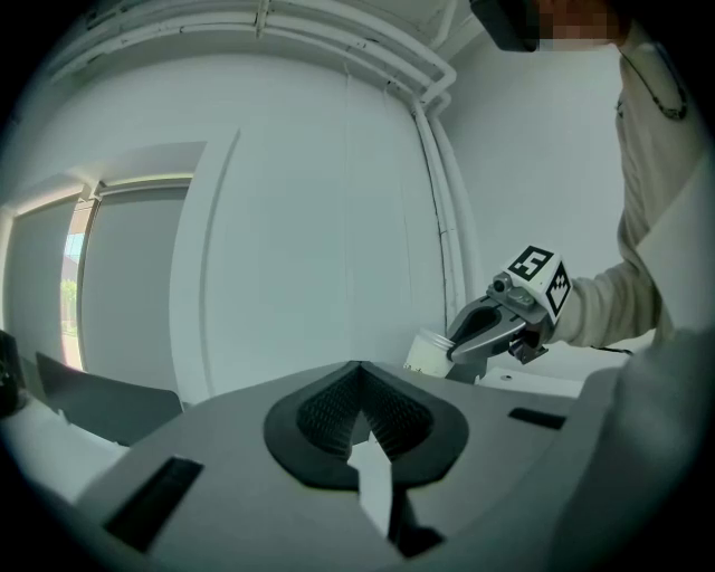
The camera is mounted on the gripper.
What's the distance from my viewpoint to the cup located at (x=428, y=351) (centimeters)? 20.1
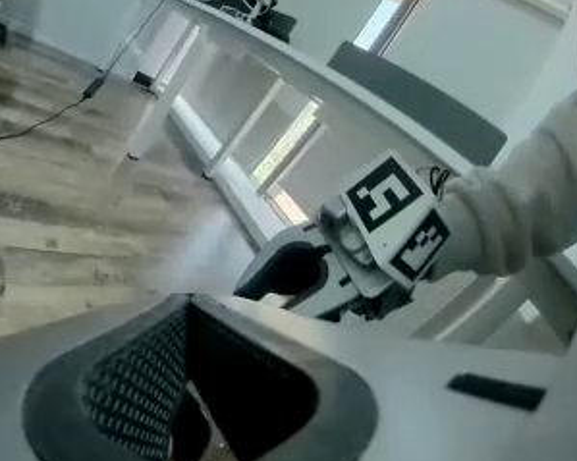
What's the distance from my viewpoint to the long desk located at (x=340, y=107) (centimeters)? 64.8
